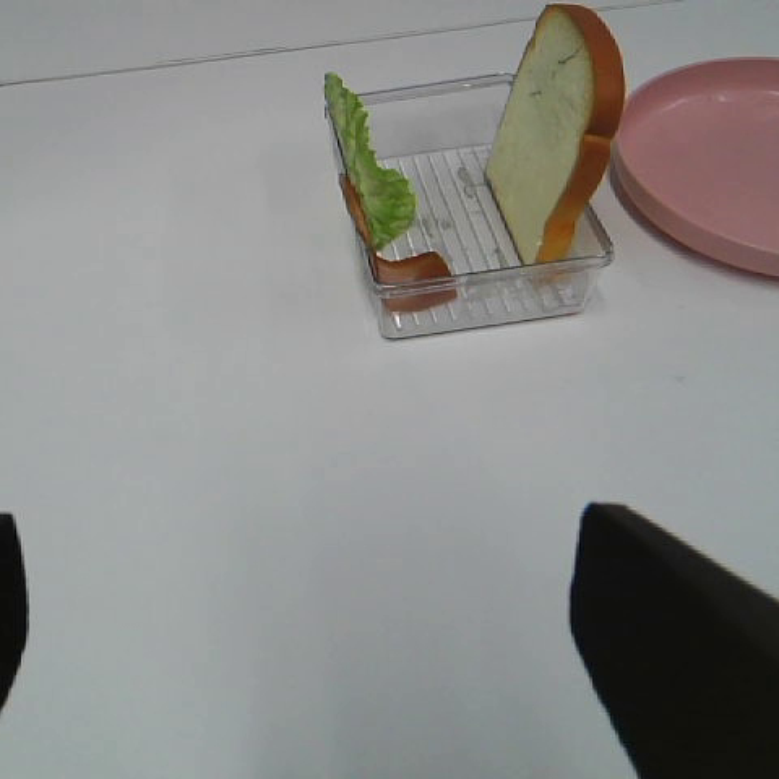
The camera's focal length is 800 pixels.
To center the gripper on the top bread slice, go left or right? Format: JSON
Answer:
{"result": "right"}
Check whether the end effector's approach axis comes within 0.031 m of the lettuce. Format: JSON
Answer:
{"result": false}
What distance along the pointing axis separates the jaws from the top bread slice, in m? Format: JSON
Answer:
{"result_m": 0.363}
